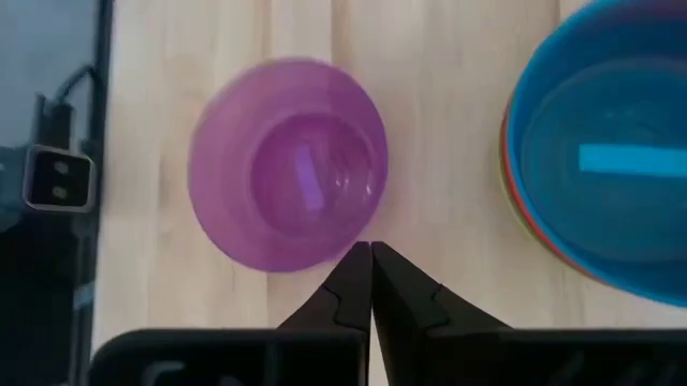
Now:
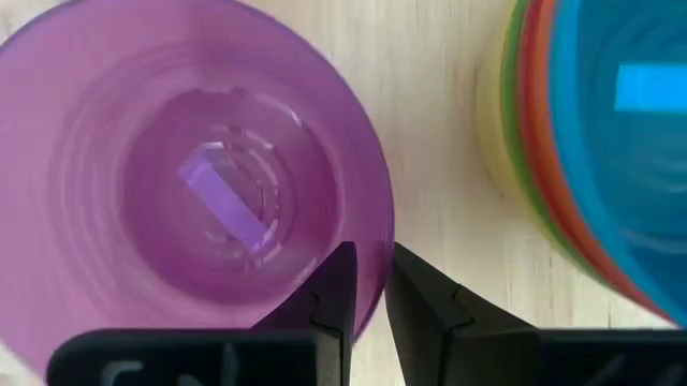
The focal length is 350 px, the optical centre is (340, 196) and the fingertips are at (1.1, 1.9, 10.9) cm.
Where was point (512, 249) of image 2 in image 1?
[535, 253]
